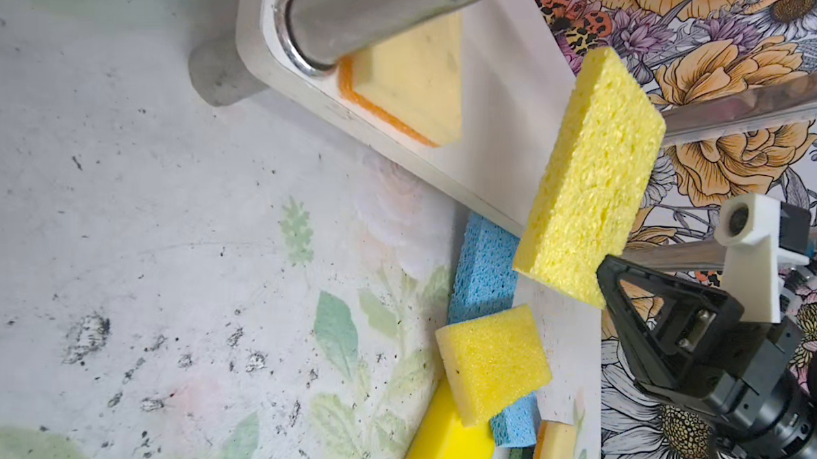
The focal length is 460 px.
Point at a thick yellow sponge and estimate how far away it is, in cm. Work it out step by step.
Location: (610, 134)
Edge pixels: (556, 289), (631, 77)
Span in the image = √((631 − 556)² + (289 − 77)²) = 225 px
Physical span ≈ 12.0 cm
Depth = focal length × physical span ÷ span in the image = 460 × 12.0 ÷ 225 = 24.5 cm
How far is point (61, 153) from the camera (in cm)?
16.6
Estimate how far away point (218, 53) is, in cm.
20.1
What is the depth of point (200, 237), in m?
0.208
